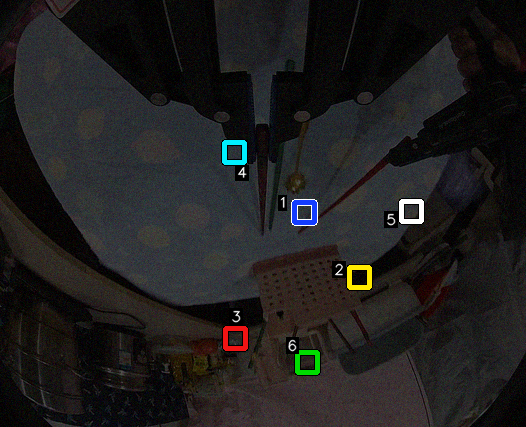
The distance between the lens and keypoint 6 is 74 centimetres.
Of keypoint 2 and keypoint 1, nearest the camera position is keypoint 1.
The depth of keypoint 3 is 69 centimetres.
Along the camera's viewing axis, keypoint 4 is 21 centimetres out.
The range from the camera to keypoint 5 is 39 centimetres.
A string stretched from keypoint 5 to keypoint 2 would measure 38 centimetres.
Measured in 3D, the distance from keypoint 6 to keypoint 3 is 40 centimetres.
